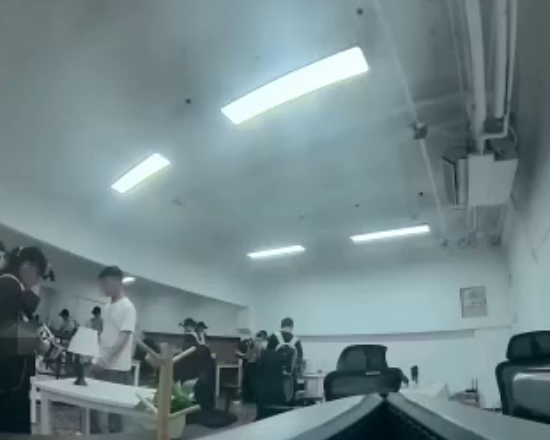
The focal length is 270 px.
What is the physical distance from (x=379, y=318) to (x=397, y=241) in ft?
5.131

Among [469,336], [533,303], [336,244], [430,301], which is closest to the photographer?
[533,303]

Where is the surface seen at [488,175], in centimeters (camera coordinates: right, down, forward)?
(216.8, -56.9, 221.8)

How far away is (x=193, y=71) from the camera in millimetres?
2886

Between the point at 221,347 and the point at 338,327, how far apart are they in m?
2.740

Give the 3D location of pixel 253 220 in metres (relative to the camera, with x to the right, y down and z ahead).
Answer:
(-0.398, -0.003, 5.258)

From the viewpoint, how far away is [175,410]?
868mm

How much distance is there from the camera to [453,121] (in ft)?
7.565

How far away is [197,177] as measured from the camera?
4.502m

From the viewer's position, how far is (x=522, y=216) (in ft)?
8.128

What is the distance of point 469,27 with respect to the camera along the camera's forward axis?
1133 mm

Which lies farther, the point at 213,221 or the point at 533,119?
the point at 213,221

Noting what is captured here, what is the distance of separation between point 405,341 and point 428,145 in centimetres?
342.1

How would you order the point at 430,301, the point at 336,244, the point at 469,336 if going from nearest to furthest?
the point at 469,336
the point at 430,301
the point at 336,244

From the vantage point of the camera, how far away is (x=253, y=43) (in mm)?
2495

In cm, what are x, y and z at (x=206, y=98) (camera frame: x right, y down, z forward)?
(-83.2, -138.3, 316.8)

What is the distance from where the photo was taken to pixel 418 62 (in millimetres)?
2156

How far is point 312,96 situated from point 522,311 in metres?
4.127

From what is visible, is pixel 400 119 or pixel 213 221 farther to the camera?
pixel 213 221

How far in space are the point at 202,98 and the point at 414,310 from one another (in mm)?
4587

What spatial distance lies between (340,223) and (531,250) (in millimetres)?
3223

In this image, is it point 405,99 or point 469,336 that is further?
point 469,336

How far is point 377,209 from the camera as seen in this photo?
4238 millimetres
